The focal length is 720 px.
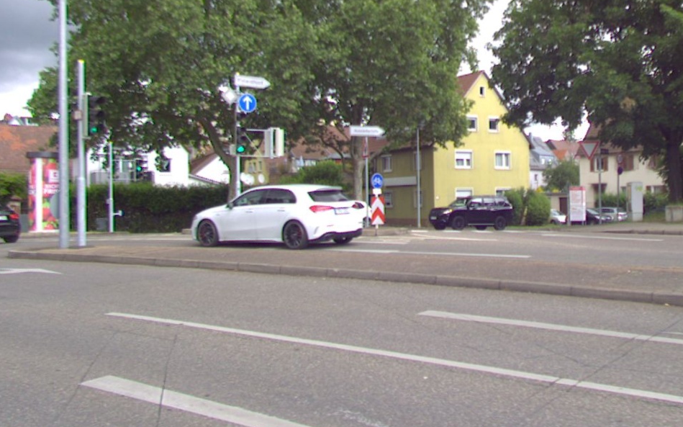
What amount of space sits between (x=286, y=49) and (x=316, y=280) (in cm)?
2333

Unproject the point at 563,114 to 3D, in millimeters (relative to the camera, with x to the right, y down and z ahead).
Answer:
(8146, -3534, 25386)

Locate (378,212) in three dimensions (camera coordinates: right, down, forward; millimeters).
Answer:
(847, -15, 15815)

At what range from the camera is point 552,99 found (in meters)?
27.2

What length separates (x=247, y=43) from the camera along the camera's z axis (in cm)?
3539

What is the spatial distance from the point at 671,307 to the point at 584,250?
23.8 feet

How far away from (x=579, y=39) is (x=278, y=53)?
14.2 m

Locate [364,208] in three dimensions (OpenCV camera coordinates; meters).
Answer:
(0.54, -0.11, 15.46)

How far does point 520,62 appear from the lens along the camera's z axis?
27.2m

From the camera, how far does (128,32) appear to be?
3382cm

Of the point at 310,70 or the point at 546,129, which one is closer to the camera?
the point at 546,129

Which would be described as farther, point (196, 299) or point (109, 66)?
point (109, 66)

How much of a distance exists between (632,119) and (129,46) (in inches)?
878

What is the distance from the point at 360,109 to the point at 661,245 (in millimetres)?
29498

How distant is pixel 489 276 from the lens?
32.4ft

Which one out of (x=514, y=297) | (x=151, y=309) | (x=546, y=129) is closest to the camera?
(x=514, y=297)

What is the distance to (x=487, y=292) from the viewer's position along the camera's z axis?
908 centimetres

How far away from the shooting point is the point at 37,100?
35.4m

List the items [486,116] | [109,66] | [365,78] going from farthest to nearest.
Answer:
[486,116] > [365,78] > [109,66]

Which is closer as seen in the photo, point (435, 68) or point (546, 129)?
point (546, 129)

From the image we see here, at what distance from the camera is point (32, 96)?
3823 centimetres

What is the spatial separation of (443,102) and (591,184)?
29.3m

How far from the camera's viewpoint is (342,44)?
35930 millimetres
